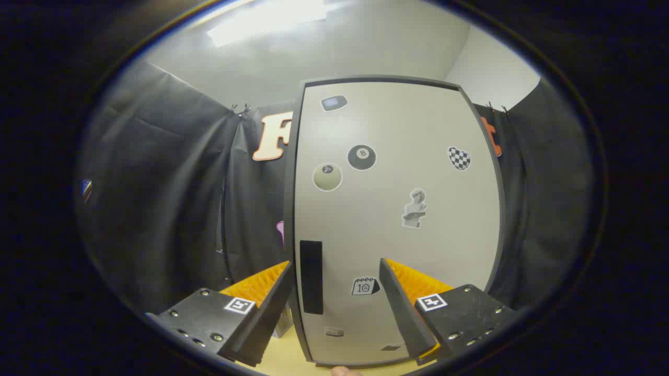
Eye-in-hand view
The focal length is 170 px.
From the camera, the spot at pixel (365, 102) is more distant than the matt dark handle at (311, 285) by 0.045 m.
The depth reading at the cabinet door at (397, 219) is 0.222 m.
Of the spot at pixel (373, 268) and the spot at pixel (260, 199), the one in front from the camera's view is the spot at pixel (373, 268).
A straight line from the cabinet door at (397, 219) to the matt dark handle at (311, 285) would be 0.167 m long.
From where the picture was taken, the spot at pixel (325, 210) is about 0.240 m away.
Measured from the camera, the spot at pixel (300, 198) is 0.249 m away.
